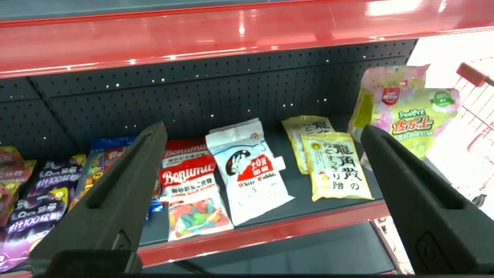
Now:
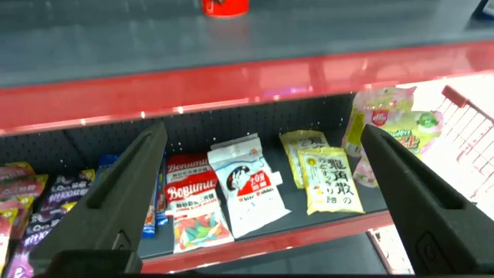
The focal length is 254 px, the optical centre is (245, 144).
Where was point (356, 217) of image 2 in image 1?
[365, 204]
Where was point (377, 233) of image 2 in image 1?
[382, 226]
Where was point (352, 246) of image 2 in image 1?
[356, 237]
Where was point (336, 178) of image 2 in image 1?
[343, 163]
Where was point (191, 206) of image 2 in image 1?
[188, 192]
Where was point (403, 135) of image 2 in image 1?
[416, 115]
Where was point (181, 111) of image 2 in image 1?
[170, 61]
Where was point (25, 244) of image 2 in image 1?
[9, 231]
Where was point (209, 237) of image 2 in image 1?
[207, 224]
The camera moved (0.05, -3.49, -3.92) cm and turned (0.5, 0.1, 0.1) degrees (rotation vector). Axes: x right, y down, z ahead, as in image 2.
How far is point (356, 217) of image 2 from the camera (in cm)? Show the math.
Same point in image 1: (365, 204)
Lens distortion: small
Corrected for the turn = (365, 204) rotated by (-0.5, -0.1, -0.1) degrees = (365, 206)
Shift in y = 206 − 217 = -11 px
Pixels from centre = 206 − 144 = 62 px
Depth = (focal length × move down − pixels from centre × move ahead) ÷ shift = (254 × (-3.49) − 62 × (-3.92)) ÷ (-11) = (-886.46 − (-243.04)) ÷ (-11) = -643.42 ÷ (-11) = 58.5 cm
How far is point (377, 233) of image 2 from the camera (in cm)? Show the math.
Same point in image 1: (382, 226)
Lens distortion: small
Corrected for the turn = (382, 226) rotated by (-0.5, -0.1, -0.1) degrees = (382, 228)
Shift in x = 382 − 377 = 5 px, too small to triangulate
Depth ≈ 97.0 cm
